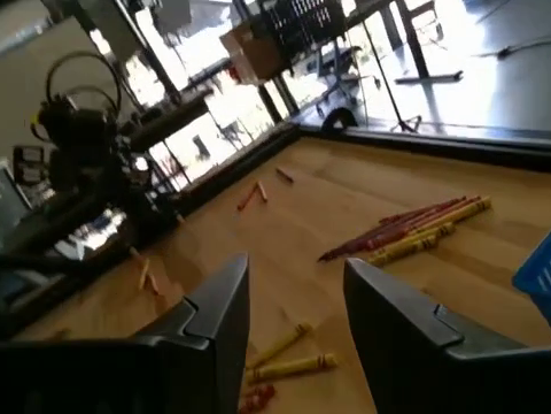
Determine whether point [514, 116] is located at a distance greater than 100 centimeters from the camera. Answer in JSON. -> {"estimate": true}
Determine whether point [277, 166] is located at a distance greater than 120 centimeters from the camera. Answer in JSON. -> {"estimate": false}
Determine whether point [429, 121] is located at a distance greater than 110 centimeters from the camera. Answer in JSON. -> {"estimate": true}
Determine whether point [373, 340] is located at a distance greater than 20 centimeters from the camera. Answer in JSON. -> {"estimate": false}
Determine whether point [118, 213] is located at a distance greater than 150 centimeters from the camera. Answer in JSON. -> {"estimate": false}
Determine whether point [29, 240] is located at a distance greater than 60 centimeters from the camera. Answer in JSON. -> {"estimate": true}
